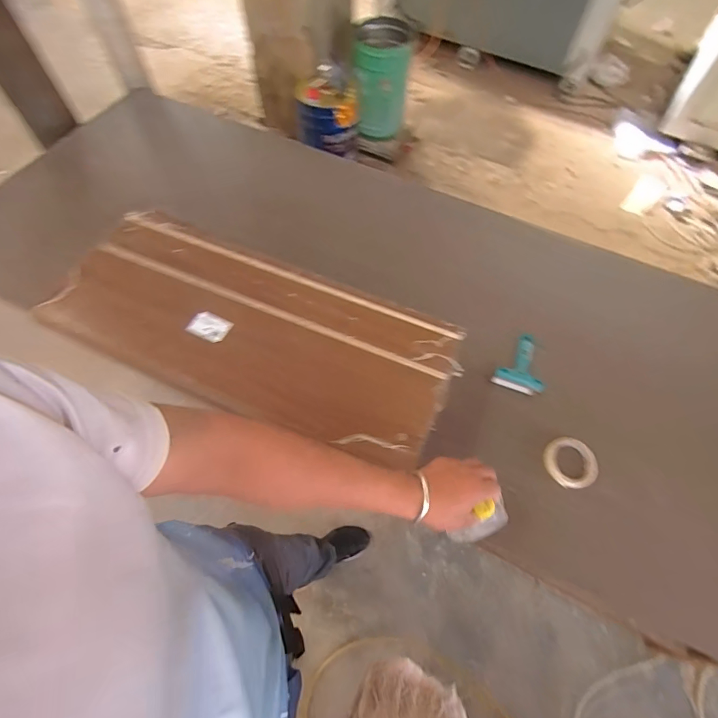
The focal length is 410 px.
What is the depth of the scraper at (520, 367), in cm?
93.5
